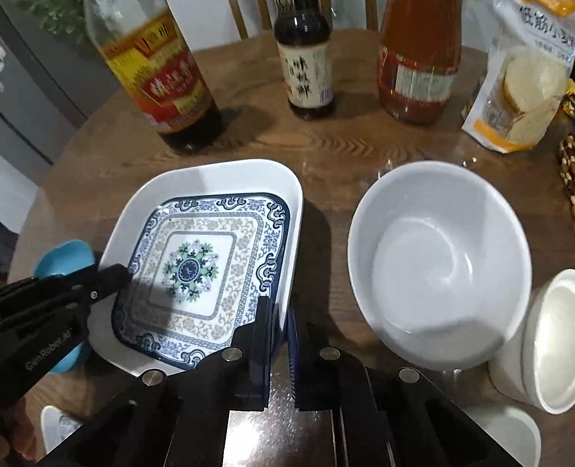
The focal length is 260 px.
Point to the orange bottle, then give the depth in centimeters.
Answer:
(419, 56), 14.2 centimeters

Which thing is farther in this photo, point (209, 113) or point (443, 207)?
point (209, 113)

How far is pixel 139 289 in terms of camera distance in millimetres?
162

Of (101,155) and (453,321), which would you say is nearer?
(453,321)

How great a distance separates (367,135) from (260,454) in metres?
0.267

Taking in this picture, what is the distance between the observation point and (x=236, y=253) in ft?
0.516

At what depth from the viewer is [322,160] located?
0.209 m

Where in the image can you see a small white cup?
(559,336)

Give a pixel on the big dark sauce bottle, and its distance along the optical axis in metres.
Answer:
[152, 68], 0.141 metres

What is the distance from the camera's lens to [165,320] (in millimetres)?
148

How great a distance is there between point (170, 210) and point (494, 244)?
234 mm

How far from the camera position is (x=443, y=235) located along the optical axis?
15.7cm

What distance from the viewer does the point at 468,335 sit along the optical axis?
11.6 cm

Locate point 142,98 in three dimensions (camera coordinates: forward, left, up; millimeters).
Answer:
(161, 114, 108)

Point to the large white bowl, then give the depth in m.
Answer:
[437, 261], 0.156 m

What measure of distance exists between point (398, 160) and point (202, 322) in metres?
0.194

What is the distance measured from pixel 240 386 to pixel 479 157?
26.1 centimetres

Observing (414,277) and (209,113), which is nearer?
(414,277)

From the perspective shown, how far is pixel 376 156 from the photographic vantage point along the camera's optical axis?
20.3 centimetres

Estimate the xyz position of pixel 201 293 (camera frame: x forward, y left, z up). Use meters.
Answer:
(0.152, 0.053, -0.037)

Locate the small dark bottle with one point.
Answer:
(306, 60)

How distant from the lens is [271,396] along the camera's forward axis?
142mm
